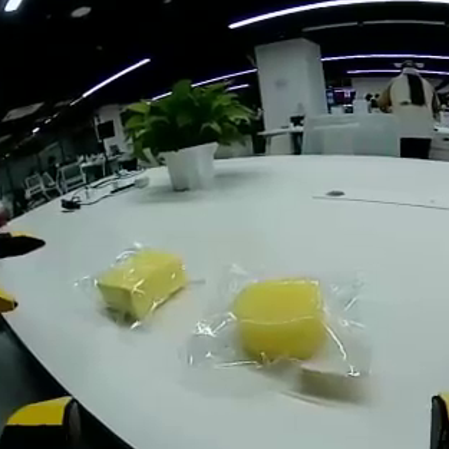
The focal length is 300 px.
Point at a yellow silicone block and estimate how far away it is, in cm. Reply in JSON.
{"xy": [280, 313], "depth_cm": 23.1}
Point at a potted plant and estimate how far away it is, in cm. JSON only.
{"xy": [182, 126], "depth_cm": 72.6}
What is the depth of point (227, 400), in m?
0.209
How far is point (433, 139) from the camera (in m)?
2.249
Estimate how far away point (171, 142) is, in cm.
76.9
